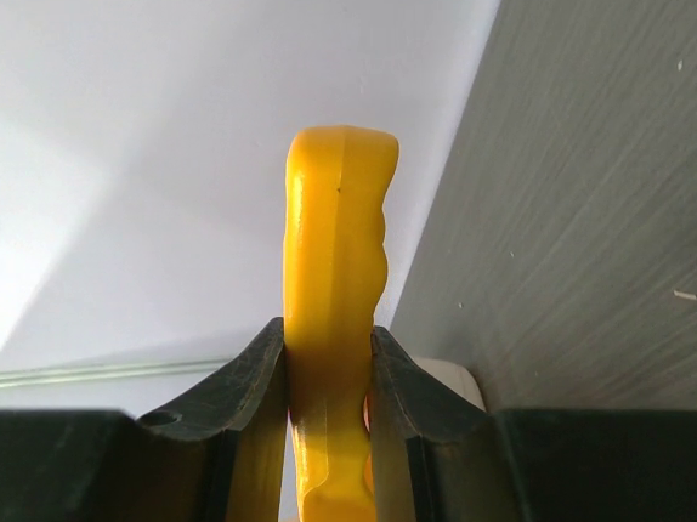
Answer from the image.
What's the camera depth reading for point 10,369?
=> Estimated at 105.9 cm.
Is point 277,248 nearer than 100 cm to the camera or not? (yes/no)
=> Yes.
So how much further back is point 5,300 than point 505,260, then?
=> By about 37.3 cm.
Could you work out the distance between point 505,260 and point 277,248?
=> Roughly 40.9 cm.
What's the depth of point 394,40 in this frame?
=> I'd say 45.4 cm.
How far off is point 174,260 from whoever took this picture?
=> Point 174,260 sits about 74.2 cm away.
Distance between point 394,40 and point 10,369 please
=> ~111.8 cm
